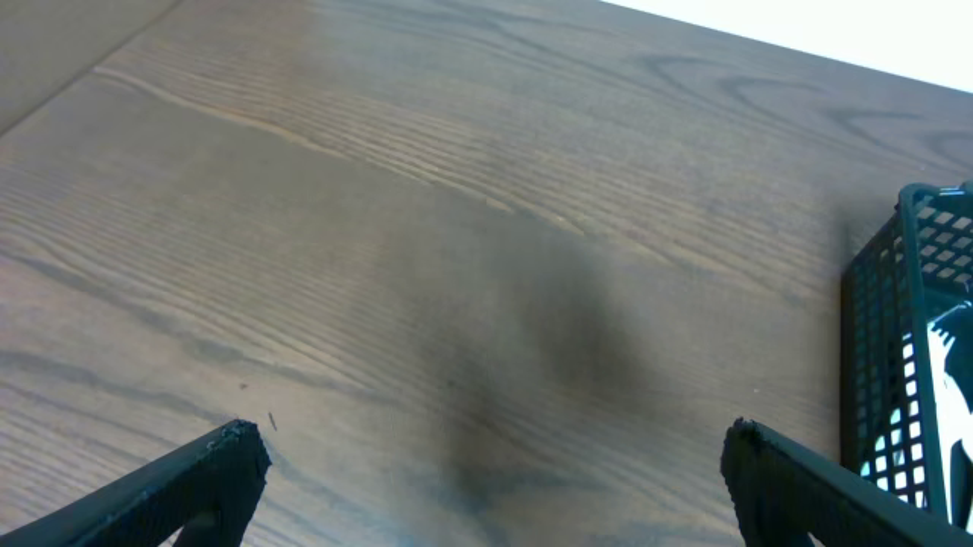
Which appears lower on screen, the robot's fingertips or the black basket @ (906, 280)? the robot's fingertips
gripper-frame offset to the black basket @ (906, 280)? right: 10.4 in, then down: 2.7 in, then forward: 8.1 in
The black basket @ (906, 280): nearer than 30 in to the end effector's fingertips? yep
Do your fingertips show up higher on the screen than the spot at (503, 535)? yep
